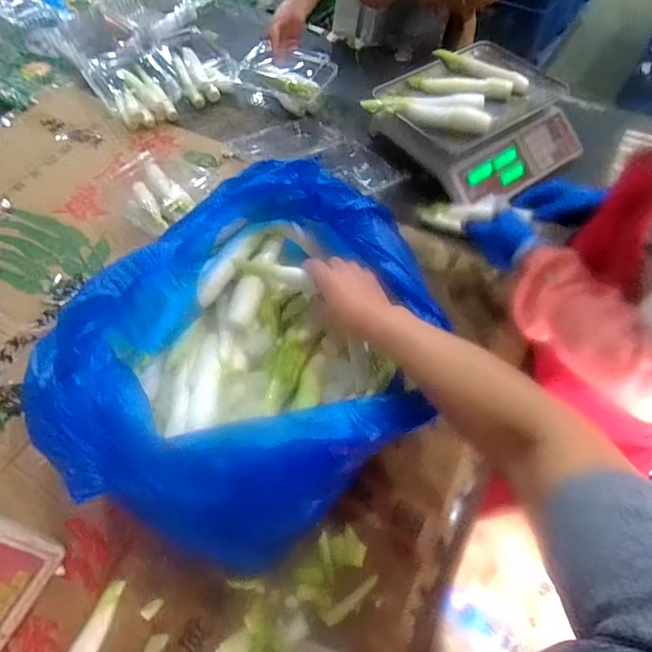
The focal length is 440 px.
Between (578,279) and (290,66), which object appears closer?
(578,279)

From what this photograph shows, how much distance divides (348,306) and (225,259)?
189mm

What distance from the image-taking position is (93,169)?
87.4cm

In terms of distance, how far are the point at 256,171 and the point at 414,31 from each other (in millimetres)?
865

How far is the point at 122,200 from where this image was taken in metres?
0.807

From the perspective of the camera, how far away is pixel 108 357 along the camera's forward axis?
432 mm

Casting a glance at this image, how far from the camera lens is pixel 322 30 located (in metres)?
1.149

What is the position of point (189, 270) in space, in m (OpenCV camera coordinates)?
(-0.170, -0.069, 0.551)

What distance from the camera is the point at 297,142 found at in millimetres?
900

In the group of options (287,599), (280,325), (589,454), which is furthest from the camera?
(280,325)

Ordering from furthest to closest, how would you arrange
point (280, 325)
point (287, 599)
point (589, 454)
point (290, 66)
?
point (290, 66), point (280, 325), point (287, 599), point (589, 454)

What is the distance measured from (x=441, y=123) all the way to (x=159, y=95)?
0.599 meters

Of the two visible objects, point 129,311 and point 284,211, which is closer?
point 129,311

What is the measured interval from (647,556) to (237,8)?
4.836 ft

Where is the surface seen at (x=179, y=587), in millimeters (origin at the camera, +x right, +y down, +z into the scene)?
(-171, 306, 517)

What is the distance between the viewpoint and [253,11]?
4.016 feet

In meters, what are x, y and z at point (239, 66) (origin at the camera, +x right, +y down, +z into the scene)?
(-0.198, -0.595, 1.015)

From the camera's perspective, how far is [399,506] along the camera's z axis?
567mm

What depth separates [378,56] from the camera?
117.6 cm

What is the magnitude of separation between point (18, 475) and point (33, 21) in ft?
3.779

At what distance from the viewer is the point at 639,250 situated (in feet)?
1.616

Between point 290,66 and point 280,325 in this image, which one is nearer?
point 280,325

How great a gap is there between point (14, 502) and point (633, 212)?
0.818m
